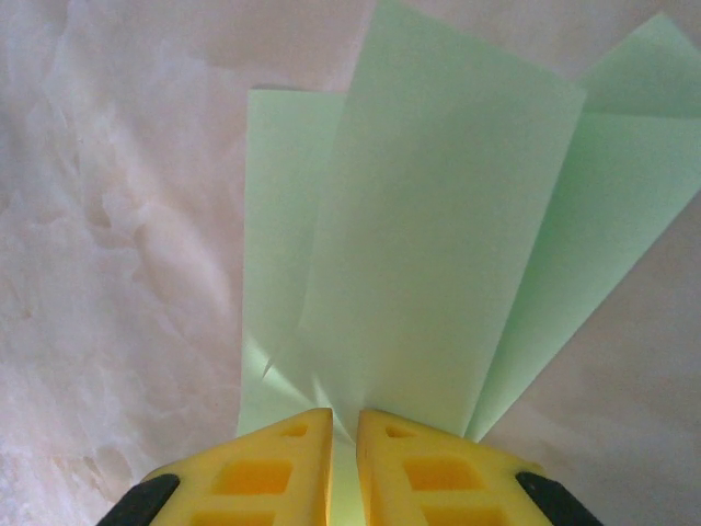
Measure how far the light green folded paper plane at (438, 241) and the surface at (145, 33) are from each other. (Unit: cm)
~8.6 cm
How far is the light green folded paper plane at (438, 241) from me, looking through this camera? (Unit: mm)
~73 mm
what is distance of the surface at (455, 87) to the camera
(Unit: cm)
~6.6 cm
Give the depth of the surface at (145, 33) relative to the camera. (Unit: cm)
~10.1 cm
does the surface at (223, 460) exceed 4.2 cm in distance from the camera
yep
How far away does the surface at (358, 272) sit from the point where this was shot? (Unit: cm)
~8.3 cm
